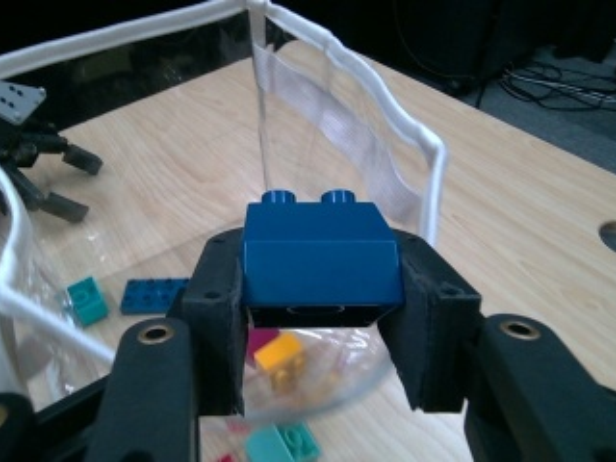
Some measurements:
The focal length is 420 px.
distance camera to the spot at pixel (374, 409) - 30.1 centimeters.
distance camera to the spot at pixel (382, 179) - 23.1 centimeters.
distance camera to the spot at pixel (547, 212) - 43.4 centimeters.
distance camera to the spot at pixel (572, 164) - 48.5 centimeters.
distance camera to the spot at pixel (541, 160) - 49.0 centimeters.
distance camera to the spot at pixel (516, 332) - 7.1 centimeters.
